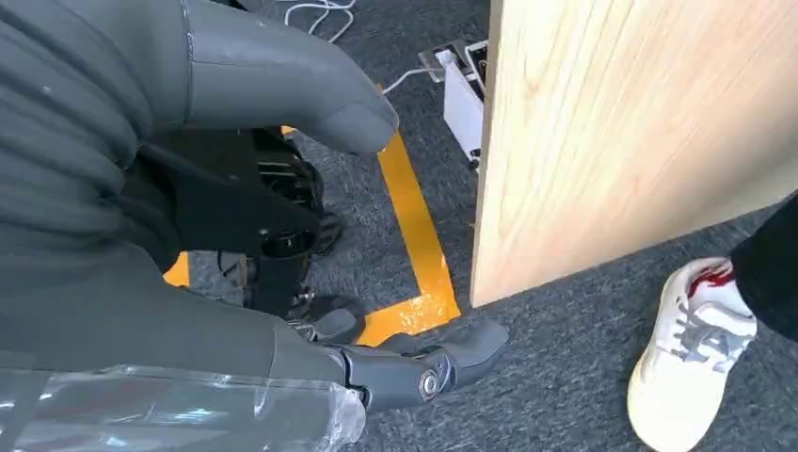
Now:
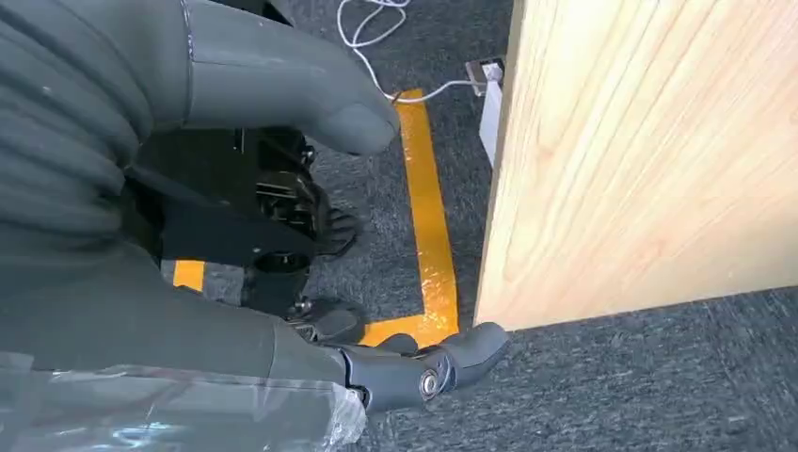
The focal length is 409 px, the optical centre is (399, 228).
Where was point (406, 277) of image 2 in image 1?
[397, 263]
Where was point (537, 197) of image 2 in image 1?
[526, 137]
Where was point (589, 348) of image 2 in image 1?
[582, 300]
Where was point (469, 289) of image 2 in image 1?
[460, 264]
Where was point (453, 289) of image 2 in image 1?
[444, 267]
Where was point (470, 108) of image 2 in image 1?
[430, 95]
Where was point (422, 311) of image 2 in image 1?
[418, 293]
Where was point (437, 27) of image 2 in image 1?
[385, 24]
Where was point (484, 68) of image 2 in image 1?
[437, 55]
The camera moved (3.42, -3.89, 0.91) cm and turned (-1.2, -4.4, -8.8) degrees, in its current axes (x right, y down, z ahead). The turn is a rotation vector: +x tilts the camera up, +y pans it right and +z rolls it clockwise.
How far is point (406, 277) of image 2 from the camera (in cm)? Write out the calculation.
In image 1: (397, 263)
Lens distortion: small
Without the rotation = (397, 263) rotated by (1.2, 4.4, 8.8) degrees = (424, 256)
Shift in y = 256 - 277 = -21 px
Pixels from centre = 256 - 228 = 28 px
Depth = (focal length · move down - pixels from centre · move ahead) / shift = (409 · (-3.89) - 28 · 0.91) / (-21) = (-1591.01 - 25.48) / (-21) = -1616.49 / (-21) = 77.0 cm
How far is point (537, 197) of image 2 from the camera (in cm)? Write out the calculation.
In image 1: (526, 137)
Lens distortion: small
Without the rotation = (526, 137) rotated by (1.2, 4.4, 8.8) degrees = (576, 149)
Shift in y = 149 - 197 = -48 px
Pixels from centre = 149 - 228 = -79 px
Depth = (focal length · move down - pixels from centre · move ahead) / shift = (409 · (-3.89) - (-79) · 0.91) / (-48) = (-1591.01 - (-71.89)) / (-48) = -1519.12 / (-48) = 31.6 cm
